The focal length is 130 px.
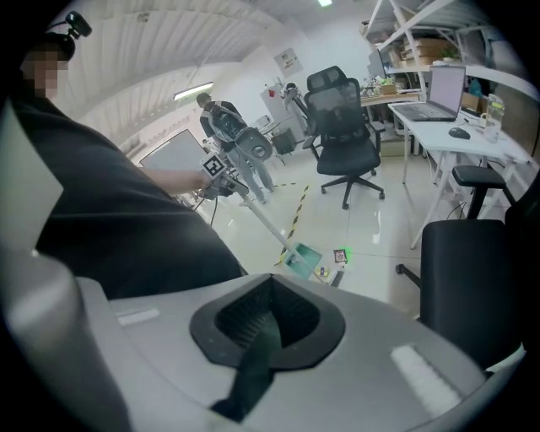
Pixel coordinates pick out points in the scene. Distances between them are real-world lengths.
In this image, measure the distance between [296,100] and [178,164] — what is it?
2313 millimetres

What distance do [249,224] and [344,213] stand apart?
1217 millimetres

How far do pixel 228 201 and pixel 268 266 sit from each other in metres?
2.007

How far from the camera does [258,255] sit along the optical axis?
1.319m

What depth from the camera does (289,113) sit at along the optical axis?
2.495 metres

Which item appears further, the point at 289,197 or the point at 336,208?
the point at 289,197

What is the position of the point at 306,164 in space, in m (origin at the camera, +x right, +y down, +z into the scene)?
(0.599, -0.853, 2.084)

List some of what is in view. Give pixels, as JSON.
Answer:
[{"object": "dark green broom handle", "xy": [252, 371]}]

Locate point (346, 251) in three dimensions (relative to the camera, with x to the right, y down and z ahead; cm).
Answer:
(57.0, 28.9, 87.8)

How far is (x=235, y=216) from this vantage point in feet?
6.946

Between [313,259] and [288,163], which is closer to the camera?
[313,259]

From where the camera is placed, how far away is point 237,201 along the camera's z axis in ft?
8.086

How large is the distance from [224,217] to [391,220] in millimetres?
2367

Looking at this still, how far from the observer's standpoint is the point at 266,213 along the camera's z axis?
5.685 ft

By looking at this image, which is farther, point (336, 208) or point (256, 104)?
point (256, 104)

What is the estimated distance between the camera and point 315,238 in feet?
3.619

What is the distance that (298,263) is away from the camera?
102.3 centimetres

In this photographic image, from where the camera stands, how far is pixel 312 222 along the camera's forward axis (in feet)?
4.055
